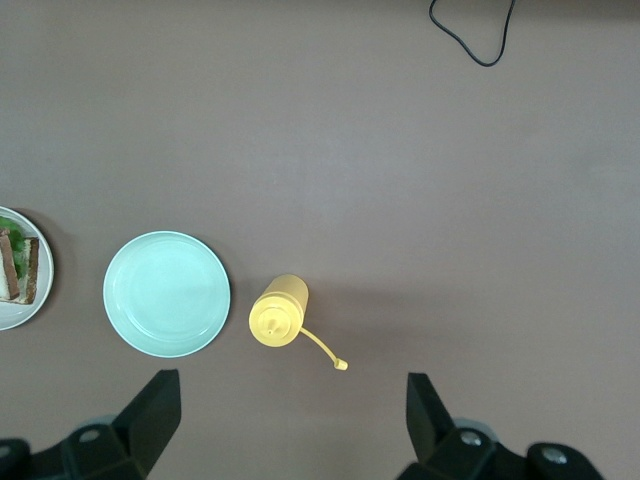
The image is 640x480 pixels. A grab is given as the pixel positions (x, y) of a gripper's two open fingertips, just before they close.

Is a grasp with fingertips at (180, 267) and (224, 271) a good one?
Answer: No

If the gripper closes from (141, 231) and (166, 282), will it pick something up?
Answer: Yes

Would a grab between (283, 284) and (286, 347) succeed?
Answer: Yes

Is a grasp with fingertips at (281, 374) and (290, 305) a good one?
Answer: No

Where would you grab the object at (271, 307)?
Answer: [[248, 300], [308, 331]]

